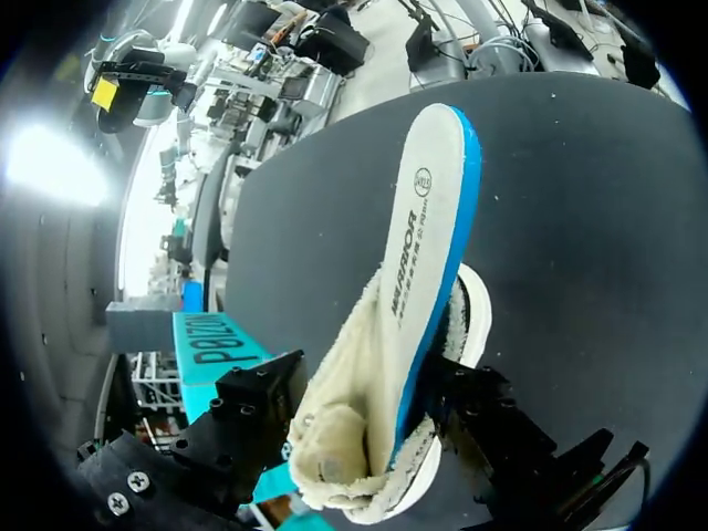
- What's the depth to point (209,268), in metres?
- 1.040 metres
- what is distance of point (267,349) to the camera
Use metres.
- 0.356 metres
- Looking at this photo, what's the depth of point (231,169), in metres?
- 0.987 metres
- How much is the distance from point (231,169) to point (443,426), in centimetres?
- 129.2 centimetres
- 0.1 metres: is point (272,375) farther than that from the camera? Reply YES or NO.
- NO
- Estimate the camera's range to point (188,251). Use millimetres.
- 3669 millimetres
